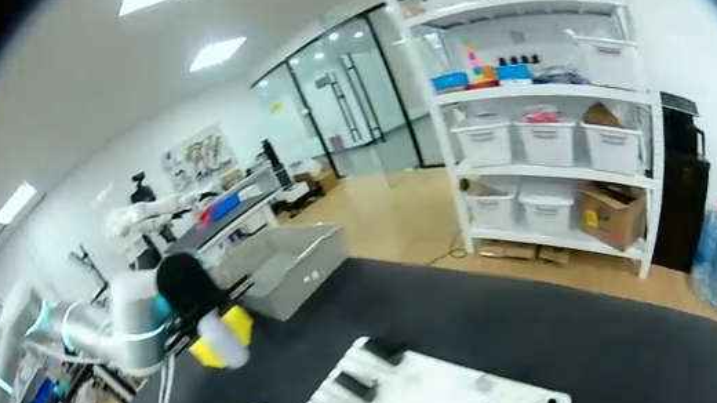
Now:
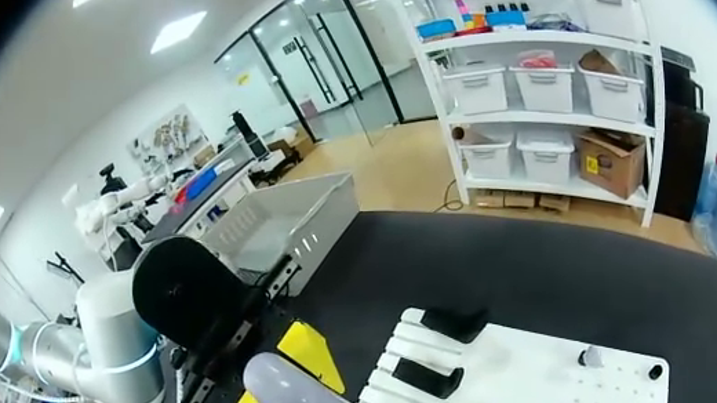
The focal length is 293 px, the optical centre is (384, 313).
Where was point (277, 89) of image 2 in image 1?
[307, 121]
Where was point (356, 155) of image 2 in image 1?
[375, 195]
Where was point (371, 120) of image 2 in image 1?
[392, 163]
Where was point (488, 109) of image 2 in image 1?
[494, 162]
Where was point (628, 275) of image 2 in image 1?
[551, 322]
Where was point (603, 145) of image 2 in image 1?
[600, 199]
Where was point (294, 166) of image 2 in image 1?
[316, 199]
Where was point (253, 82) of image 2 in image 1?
[284, 111]
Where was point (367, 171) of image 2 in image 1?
[383, 213]
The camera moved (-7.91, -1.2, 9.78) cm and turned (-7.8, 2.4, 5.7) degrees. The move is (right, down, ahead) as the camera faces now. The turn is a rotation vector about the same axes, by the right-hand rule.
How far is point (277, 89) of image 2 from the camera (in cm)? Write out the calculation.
Same point in image 1: (307, 121)
Lens distortion: too large to triangulate
Depth ≈ 310.1 cm
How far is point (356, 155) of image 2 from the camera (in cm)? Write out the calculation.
Same point in image 1: (375, 195)
Lens distortion: too large to triangulate
Depth ≈ 284.6 cm
